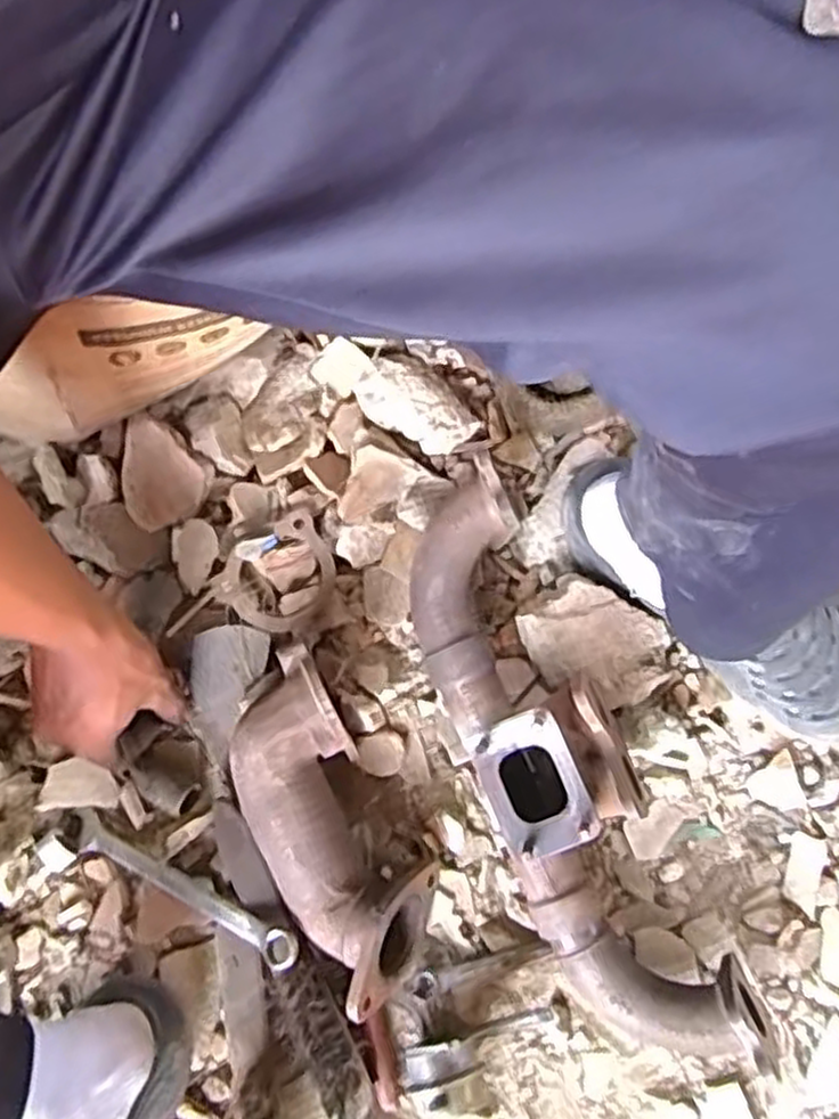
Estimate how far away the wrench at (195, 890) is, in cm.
64.9
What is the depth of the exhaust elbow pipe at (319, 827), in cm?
62.7
